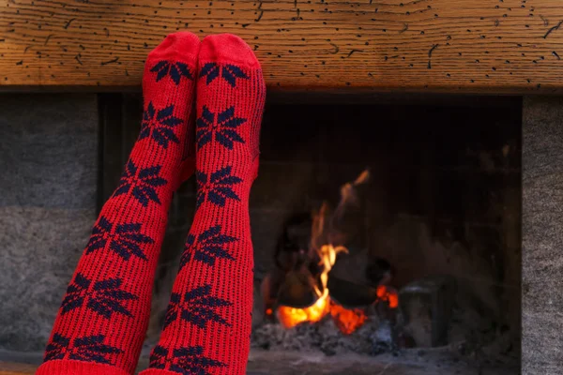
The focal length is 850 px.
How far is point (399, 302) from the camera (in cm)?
148.1
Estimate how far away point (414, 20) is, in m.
1.255
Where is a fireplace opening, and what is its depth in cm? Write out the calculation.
Location: (373, 233)
Opposite edges: (99, 200), (520, 252)
Size in pixels = √((520 - 99)² + (252 - 200)²) = 424 px
True size ≈ 75.0 cm
Distance from the camera = focal length × true size / size in pixels = 850 × 75.0 / 424 = 150.4 cm
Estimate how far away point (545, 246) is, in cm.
126.1
